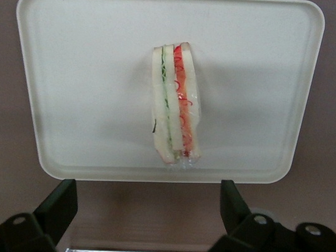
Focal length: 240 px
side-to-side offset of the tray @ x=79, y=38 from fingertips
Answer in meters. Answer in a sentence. The lateral move that lines the hand up with the tray @ x=79, y=38 is 0.100 m to the left.
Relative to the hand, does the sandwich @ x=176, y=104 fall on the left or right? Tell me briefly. The sandwich @ x=176, y=104 lies to the gripper's right.
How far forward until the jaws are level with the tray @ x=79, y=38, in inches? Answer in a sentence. To be level with the tray @ x=79, y=38, the gripper must still advance 6.6 in.
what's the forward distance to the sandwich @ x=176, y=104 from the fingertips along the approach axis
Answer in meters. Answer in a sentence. The axial distance from the jaws to the sandwich @ x=176, y=104 is 0.125 m.
